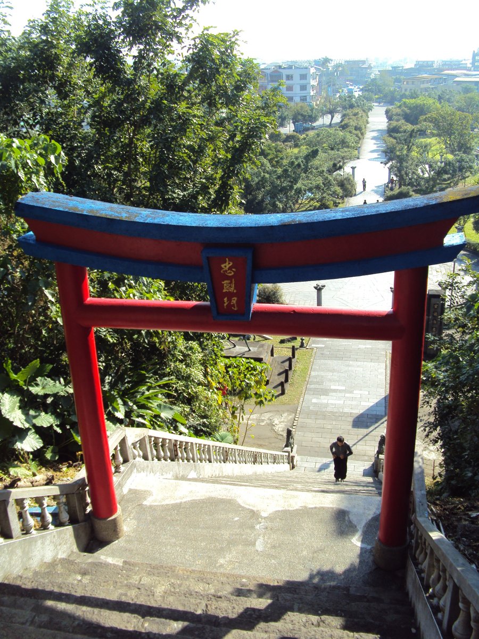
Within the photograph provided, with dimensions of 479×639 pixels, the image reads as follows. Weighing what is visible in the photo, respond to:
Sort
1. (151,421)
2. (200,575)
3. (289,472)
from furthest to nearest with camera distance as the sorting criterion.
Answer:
(289,472)
(151,421)
(200,575)

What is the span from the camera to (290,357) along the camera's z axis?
1922cm

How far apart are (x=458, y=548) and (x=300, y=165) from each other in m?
33.1

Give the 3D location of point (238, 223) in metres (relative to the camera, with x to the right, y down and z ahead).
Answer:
(0.00, -0.60, 3.55)

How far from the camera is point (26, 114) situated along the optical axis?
1141 centimetres

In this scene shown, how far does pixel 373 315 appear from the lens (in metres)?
4.03

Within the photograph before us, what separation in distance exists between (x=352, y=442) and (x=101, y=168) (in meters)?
8.94

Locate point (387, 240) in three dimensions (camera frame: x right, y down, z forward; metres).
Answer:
(0.93, -0.49, 3.56)

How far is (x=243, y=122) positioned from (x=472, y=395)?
6.39 meters

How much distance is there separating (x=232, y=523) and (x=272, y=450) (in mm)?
7415

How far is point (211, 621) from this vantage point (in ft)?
12.2

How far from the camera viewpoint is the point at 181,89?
10648mm

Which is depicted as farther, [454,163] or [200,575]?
[454,163]

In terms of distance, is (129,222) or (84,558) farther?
(84,558)

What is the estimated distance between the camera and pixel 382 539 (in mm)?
4566

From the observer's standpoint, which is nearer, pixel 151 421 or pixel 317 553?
pixel 317 553

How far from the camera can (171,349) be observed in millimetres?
8172

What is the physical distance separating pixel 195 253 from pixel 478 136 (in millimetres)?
54398

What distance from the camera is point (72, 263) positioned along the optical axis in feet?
13.2

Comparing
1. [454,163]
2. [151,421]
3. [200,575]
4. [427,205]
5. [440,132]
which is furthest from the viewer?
[440,132]

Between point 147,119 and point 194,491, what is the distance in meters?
7.10

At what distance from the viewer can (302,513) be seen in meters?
5.69

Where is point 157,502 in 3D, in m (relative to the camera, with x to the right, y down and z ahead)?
(-0.82, 1.82, 5.69)
